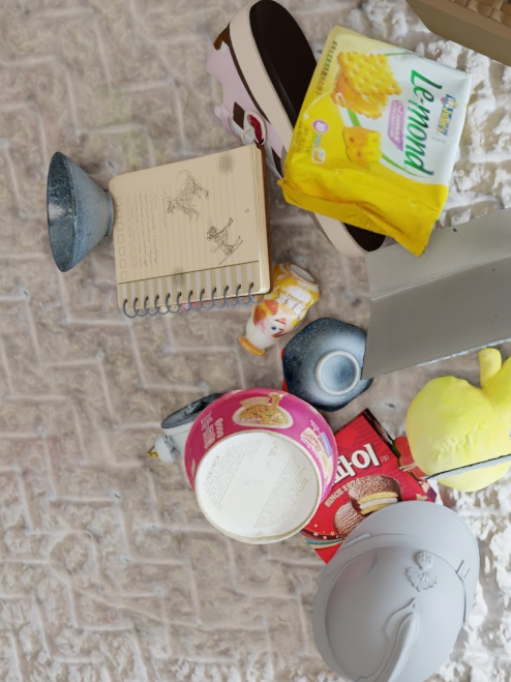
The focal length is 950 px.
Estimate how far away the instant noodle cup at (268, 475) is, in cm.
105.8
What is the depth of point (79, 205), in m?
1.072
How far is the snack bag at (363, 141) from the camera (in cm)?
94.8
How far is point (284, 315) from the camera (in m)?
1.052
